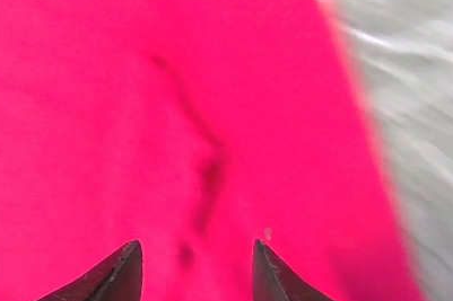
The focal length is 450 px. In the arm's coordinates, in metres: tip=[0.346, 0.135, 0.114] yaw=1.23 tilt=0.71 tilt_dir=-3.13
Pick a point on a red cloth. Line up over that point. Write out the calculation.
Red cloth: pixel (60, 96)
Where the gripper would land: (253, 196)
Offset right in the picture ≈ -0.120 m
Offset up in the picture ≈ 0.053 m
Picture right, in the arm's axes = (cos(yaw), sin(yaw)) = (cos(1.23), sin(1.23)) = (0.334, 0.942)
Picture up, in the arm's axes = (-sin(yaw), cos(yaw)) = (-0.942, 0.334)
Move = offset right * picture right + offset up * picture up = -0.120 * (0.334, 0.942) + 0.053 * (-0.942, 0.334) = (-0.090, -0.095) m
New position = tip + move = (0.346, 0.135) + (-0.090, -0.095) = (0.256, 0.040) m
Length of the move = sqrt((-0.090)^2 + (-0.095)^2) = 0.131 m
Lined up before moving (within 0.02 m)? 0.131 >= 0.02, so no
